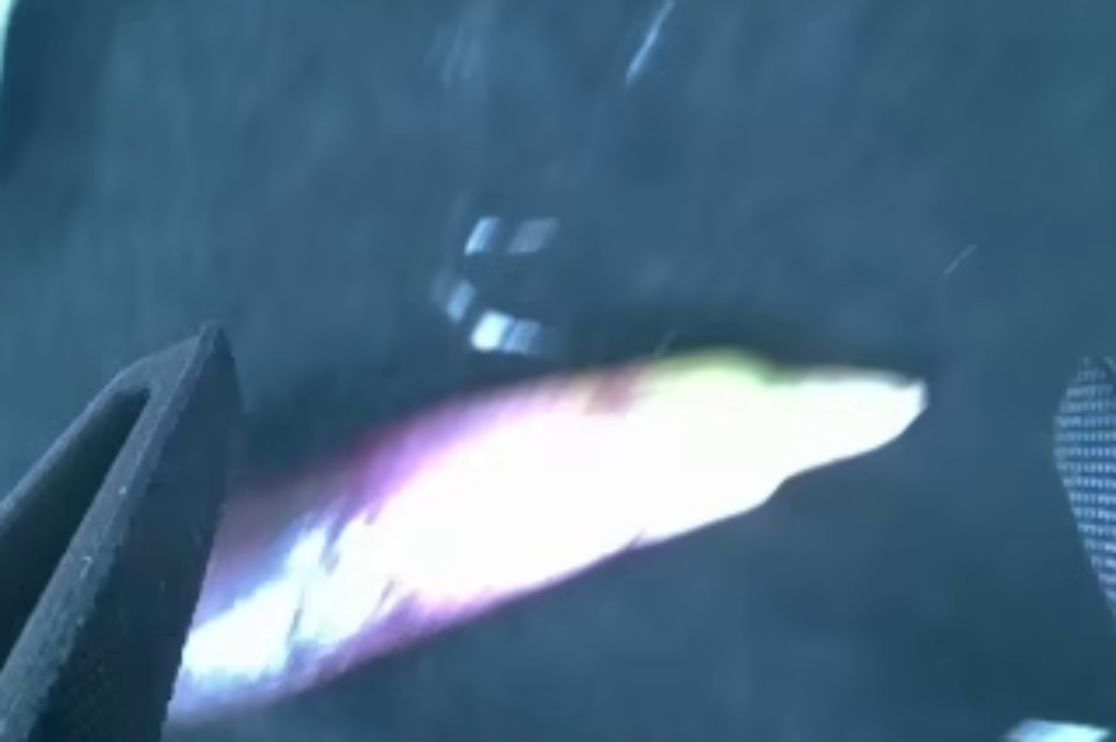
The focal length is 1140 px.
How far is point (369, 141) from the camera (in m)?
0.198
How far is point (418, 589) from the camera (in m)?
0.196
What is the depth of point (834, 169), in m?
0.178
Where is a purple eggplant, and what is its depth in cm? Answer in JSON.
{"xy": [498, 498], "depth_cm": 19.0}
